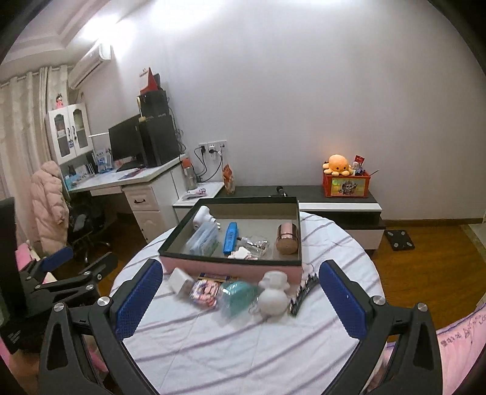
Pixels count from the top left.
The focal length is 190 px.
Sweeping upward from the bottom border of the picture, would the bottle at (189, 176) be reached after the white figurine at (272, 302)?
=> yes
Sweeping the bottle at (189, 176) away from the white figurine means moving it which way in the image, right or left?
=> left
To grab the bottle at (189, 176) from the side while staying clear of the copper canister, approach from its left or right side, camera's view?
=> left
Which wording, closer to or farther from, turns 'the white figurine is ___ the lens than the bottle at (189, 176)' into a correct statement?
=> closer to
